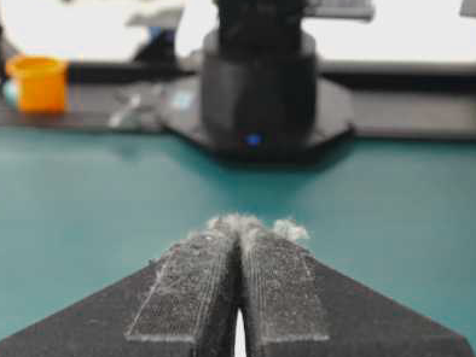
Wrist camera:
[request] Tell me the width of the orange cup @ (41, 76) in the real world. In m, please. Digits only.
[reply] 0.051
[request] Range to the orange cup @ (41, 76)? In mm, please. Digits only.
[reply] 843
